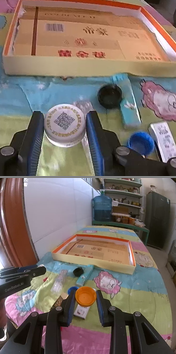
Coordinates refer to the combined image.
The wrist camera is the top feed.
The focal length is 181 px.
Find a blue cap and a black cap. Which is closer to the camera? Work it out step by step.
Blue cap: at (141, 143), depth ≈ 17.7 cm
Black cap: at (110, 96), depth ≈ 21.3 cm
Compare the depths: 17.7 < 21.3
Answer: blue cap
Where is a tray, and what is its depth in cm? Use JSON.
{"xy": [91, 68], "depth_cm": 23.8}
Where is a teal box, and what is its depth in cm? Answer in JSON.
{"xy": [130, 108], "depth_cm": 20.3}
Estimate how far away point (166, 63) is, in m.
0.245
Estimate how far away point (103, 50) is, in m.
0.297
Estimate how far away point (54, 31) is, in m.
0.313
